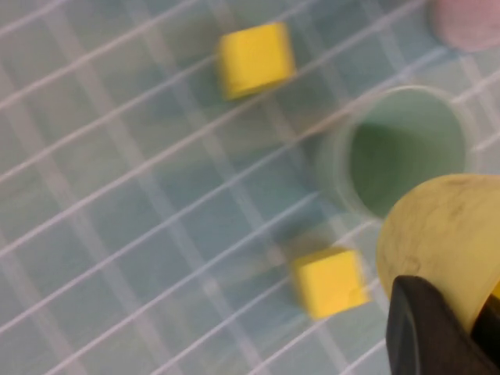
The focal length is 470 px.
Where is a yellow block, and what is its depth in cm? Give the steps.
Pixel: (255, 58)
Edges: (248, 29), (262, 89)
Apparent size = √((262 - 248)² + (89 - 29)²) = 62 px
Real size ≈ 3.7 cm
Distance = focal length × real size / apparent size = 470 × 3.7 / 62 = 28.0 cm
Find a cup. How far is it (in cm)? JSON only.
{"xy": [408, 137], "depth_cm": 31.4}
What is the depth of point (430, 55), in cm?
35.1
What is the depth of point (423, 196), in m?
0.137
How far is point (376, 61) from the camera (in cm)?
34.4
